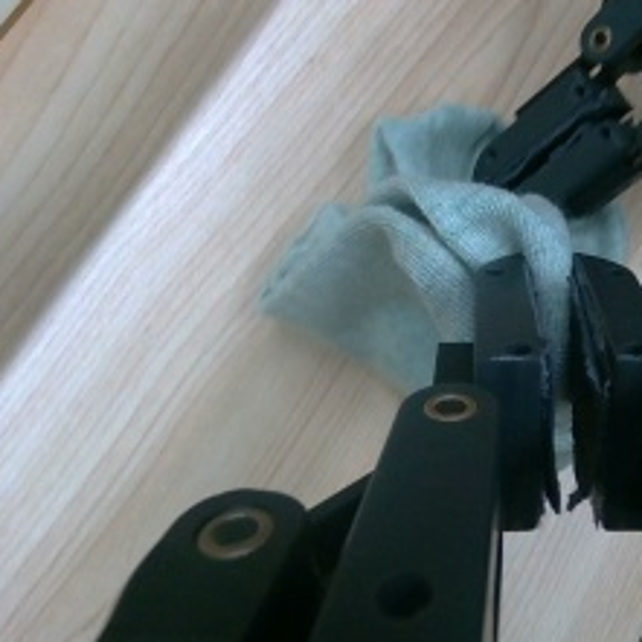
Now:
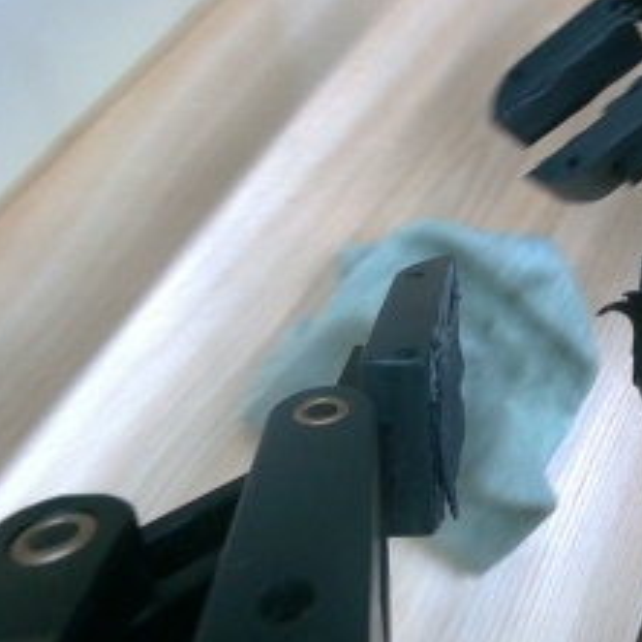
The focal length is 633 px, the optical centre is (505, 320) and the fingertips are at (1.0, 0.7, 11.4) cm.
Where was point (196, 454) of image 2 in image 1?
[213, 348]
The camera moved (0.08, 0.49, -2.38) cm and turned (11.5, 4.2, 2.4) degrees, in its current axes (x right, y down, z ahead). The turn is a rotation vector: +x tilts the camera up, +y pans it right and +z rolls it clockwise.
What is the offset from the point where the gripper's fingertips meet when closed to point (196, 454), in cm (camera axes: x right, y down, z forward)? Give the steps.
In image 1: (213, 348)
Lens distortion: small
Without the rotation = (213, 348) rotated by (-11.5, -4.2, -2.4) degrees = (148, 496)
Disparity in x = 148 - 196 = -48 px
Pixels from centre = 148 - 505 = -357 px
Depth = (focal length * move right - pixels from centre * move ahead) / disparity = (633 * 0.08 - (-357) * (-2.38)) / (-48) = (50.64 - 849.66) / (-48) = -799.02 / (-48) = 16.6 cm
Right of the camera = (x - centre x) * depth / focal length = (196 - 505) * 16.6 / 633 = -8.1 cm
Down from the camera = (y - centre y) * depth / focal length = (454 - 320) * 16.6 / 633 = 3.5 cm
From the fingertips = (right, down, depth) - fingertips = (-8.1, 3.5, 16.6) - (1.0, 0.7, 11.4) = (-9.1, 2.8, 5.2) cm
Is that point where the fingertips would close? no
